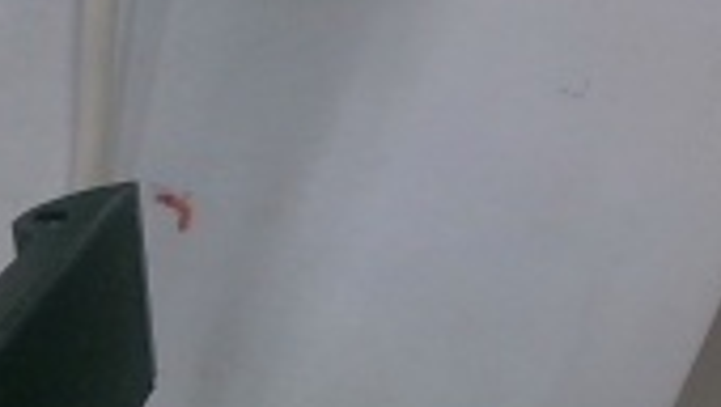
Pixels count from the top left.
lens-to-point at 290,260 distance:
234mm
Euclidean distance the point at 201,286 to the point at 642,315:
117mm
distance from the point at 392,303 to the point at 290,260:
29mm
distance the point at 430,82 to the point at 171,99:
62mm
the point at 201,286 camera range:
234mm
